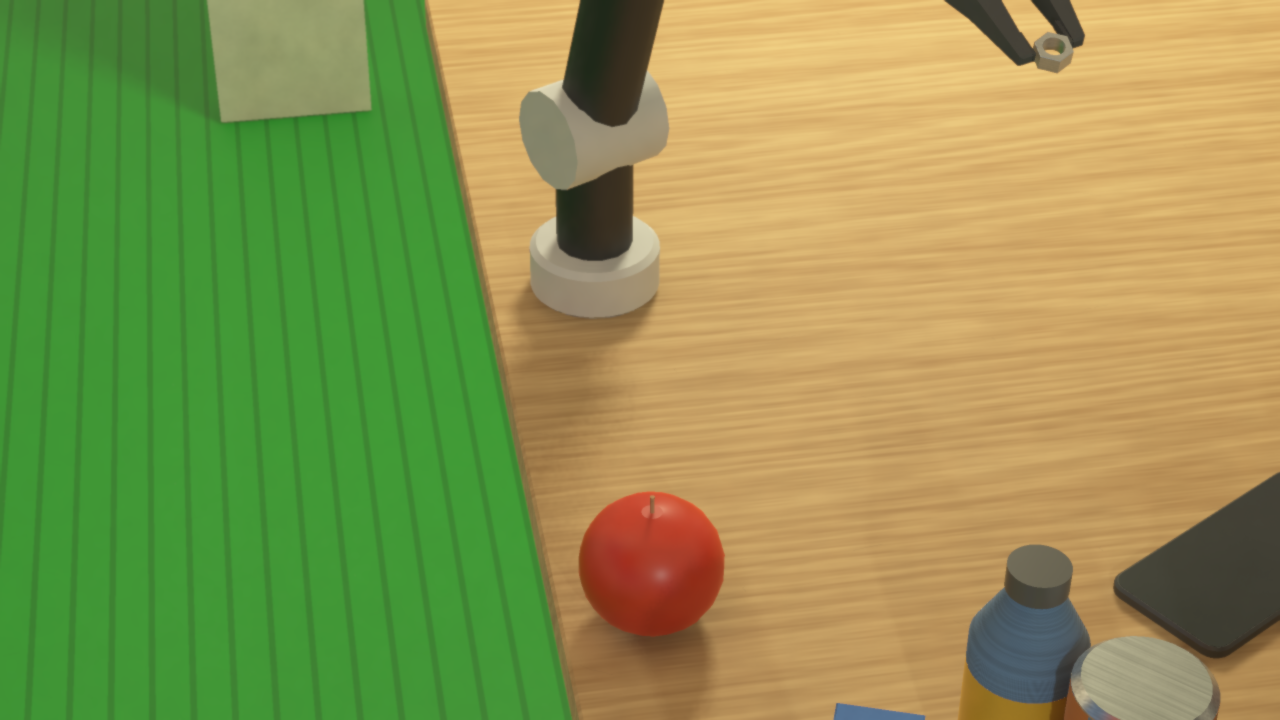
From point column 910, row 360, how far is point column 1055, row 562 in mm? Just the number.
386
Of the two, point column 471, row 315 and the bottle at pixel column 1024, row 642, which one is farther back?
point column 471, row 315
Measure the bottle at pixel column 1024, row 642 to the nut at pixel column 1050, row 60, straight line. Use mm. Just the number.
266
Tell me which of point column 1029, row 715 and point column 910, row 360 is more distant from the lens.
point column 910, row 360
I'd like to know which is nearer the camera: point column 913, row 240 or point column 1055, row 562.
point column 1055, row 562
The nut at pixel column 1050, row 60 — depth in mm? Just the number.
1053
